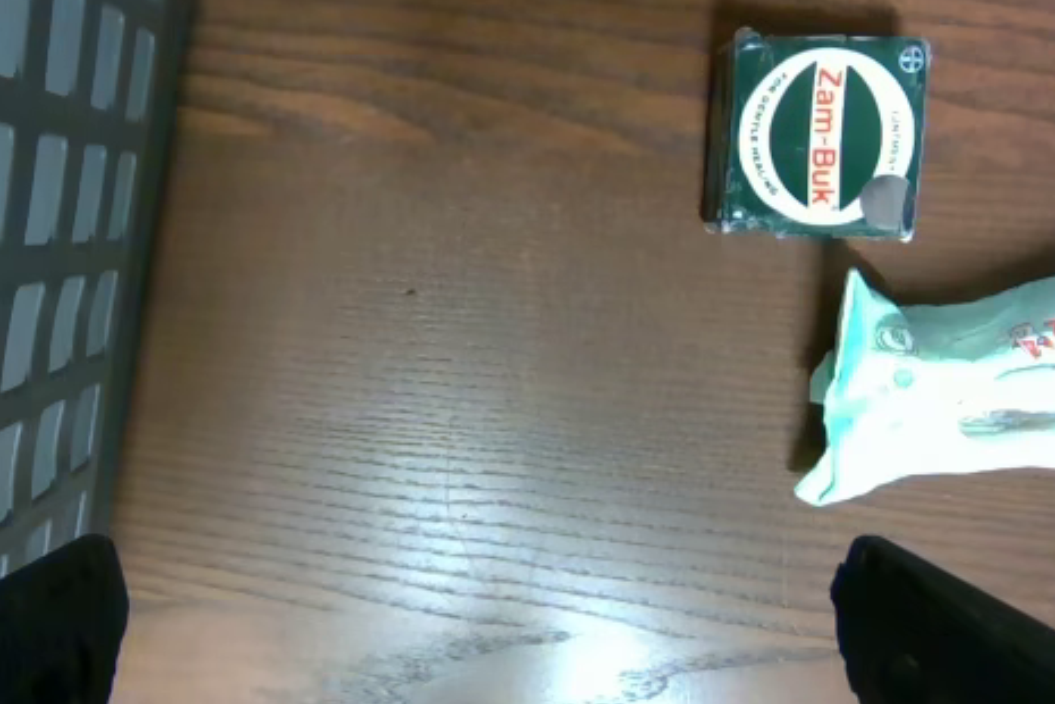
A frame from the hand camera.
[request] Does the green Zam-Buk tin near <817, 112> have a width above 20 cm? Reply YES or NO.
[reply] NO
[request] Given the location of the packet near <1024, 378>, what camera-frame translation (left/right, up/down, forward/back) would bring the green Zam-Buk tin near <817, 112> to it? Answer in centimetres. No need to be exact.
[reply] 6 right, 8 down, 1 back
